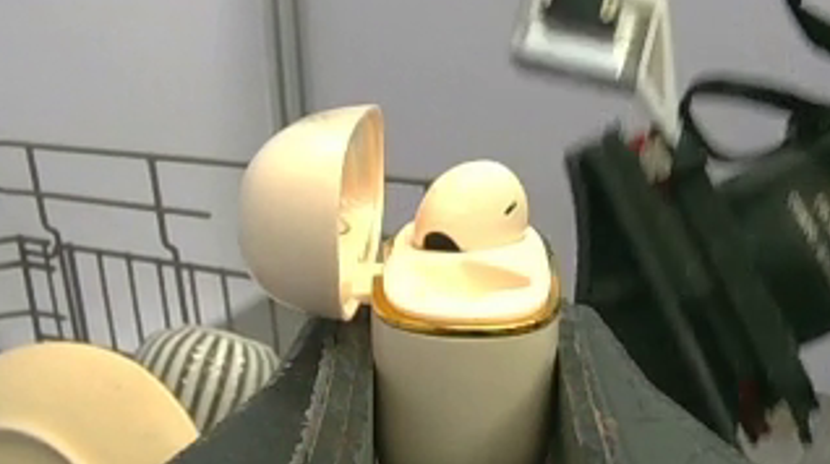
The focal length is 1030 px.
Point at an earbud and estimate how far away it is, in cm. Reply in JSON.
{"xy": [473, 207], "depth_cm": 13.3}
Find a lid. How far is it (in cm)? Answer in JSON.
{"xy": [311, 199], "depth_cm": 12.0}
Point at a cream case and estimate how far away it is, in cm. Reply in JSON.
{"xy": [463, 295], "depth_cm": 11.6}
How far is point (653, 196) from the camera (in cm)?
26.0
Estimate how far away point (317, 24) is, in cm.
104.3
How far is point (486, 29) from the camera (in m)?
0.947
